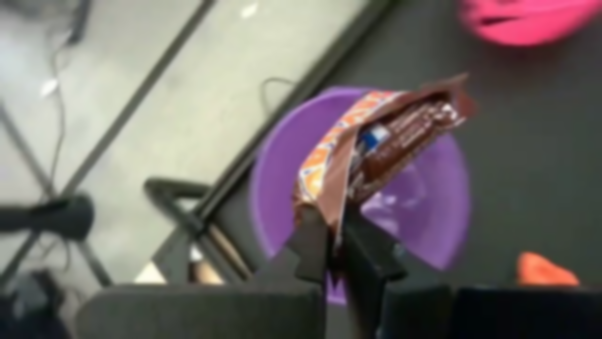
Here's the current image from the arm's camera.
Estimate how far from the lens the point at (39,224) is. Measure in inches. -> Around 54.7 inches.
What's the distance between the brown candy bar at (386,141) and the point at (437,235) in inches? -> The distance is about 4.5 inches.
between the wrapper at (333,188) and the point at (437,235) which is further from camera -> The point at (437,235) is further away.
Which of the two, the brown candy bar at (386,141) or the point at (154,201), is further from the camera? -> The farther one is the point at (154,201).
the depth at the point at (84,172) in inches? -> The depth is 64.5 inches.
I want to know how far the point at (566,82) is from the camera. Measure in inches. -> It's 10.7 inches away.
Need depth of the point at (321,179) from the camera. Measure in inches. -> Roughly 4.0 inches.
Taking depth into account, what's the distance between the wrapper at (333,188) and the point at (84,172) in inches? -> The distance is about 76.9 inches.
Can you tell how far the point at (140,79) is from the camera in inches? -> The depth is 62.3 inches.
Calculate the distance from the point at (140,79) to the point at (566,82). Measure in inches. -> 69.0 inches
